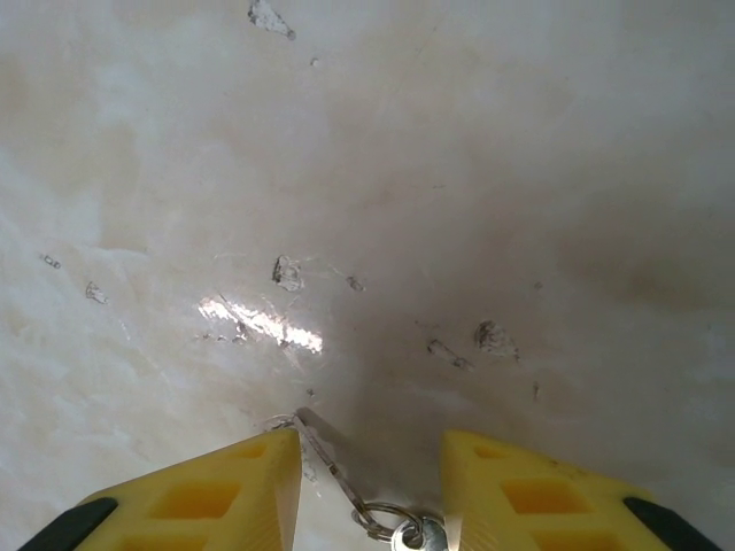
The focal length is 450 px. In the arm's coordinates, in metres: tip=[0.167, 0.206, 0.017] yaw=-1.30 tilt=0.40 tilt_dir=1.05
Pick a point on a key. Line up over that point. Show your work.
Key: at (327, 459)
Spot straight below the gripper: (382, 429)
Gap right in the picture ≈ -0.013 m
Gap up in the picture ≈ -0.010 m
Picture right, in the arm's axes = (cos(yaw), sin(yaw)) = (cos(-1.30), sin(-1.30)) = (0.267, -0.964)
Picture up, in the arm's axes = (-sin(yaw), cos(yaw)) = (0.964, 0.267)
Move = gap right × picture right + gap up × picture up = -0.013 × (0.267, -0.964) + (-0.010) × (0.964, 0.267) = (-0.013, 0.010) m
Target = tip + move = (0.167, 0.206) + (-0.013, 0.010) = (0.154, 0.216) m
Length of the move = √((-0.013)² + 0.010²) = 0.016 m
Already lined up (within 0.02 m)? 0.016 < 0.02, so yes
